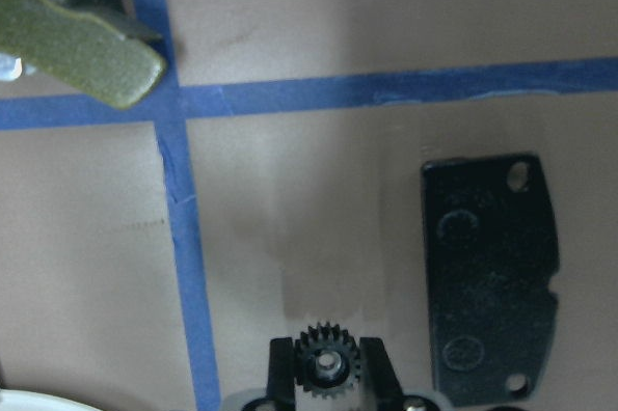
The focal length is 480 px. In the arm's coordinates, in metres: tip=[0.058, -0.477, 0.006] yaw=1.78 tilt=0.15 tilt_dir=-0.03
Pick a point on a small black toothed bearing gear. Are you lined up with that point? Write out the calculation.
Small black toothed bearing gear: at (328, 366)
Where the gripper would land: (325, 367)
Offset right in the image ≈ 0.000 m
Offset up in the image ≈ 0.006 m
Image right, in the arm's axes = (cos(yaw), sin(yaw)) = (cos(1.78), sin(1.78)) = (-0.208, 0.978)
Image up, in the arm's axes = (-sin(yaw), cos(yaw)) = (-0.978, -0.208)
Move = offset right * image right + offset up * image up = 0.000 * (-0.208, 0.978) + 0.006 * (-0.978, -0.208) = (-0.006, -0.001) m
Target = tip + move = (0.058, -0.477) + (-0.006, -0.001) = (0.052, -0.478) m
Distance to move = sqrt((-0.006)^2 + (-0.001)^2) = 0.006 m
Lined up (within 0.02 m)? 0.006 < 0.02, so yes
